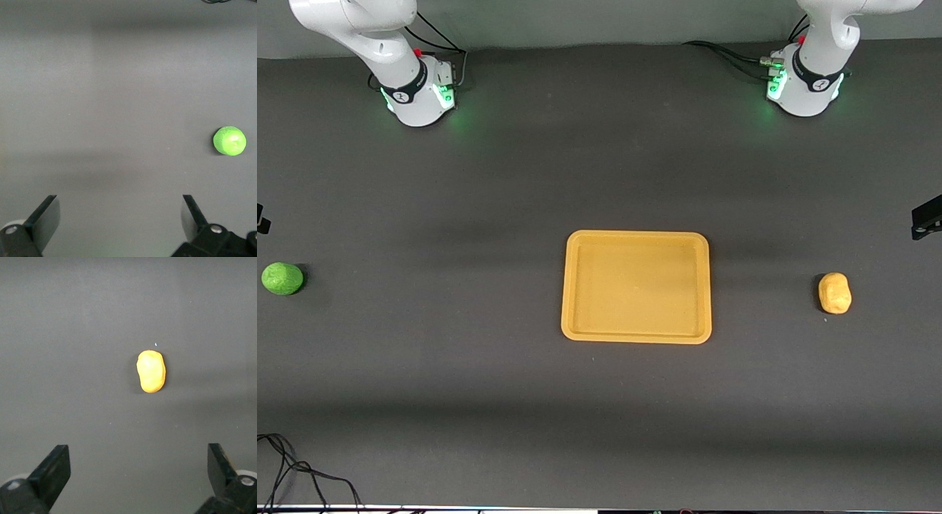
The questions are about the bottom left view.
Prompt: how far r the fingers from the potato located at (150,371)
In centimeters, please. Digits only.
Response: 33.7

